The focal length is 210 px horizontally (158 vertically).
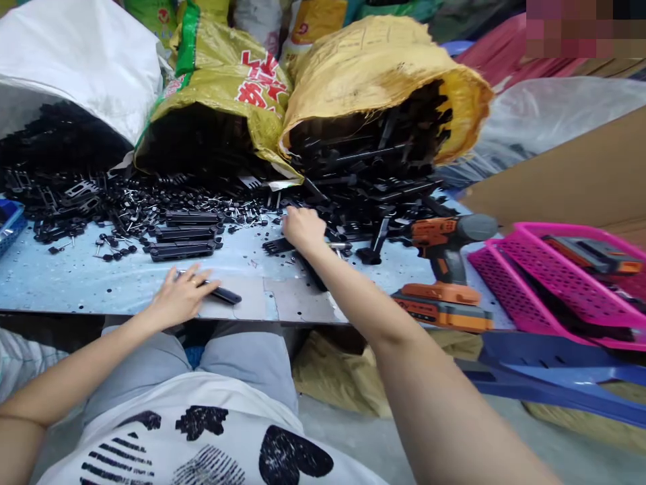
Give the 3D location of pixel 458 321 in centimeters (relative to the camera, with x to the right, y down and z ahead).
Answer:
(18.0, 16.0, 47.7)

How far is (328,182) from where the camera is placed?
24.27 inches

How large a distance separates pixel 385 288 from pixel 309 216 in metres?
0.277

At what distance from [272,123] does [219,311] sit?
1.783 ft

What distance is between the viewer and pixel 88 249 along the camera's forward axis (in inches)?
11.24

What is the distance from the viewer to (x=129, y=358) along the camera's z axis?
274mm

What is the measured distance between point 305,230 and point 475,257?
1.676ft

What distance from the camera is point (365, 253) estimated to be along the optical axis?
2.007 feet

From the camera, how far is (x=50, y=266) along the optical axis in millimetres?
229

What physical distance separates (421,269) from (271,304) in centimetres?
40.6

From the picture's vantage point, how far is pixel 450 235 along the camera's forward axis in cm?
52.6

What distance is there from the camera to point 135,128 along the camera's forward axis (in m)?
0.378

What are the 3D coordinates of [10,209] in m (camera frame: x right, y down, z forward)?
(-0.565, -0.091, 0.187)

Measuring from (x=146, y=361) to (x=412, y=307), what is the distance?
499 mm

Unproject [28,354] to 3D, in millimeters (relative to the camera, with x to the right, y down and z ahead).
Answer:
(-554, 321, 211)

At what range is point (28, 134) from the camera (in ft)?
0.890

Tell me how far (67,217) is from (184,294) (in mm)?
375

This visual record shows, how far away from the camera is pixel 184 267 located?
0.362 meters
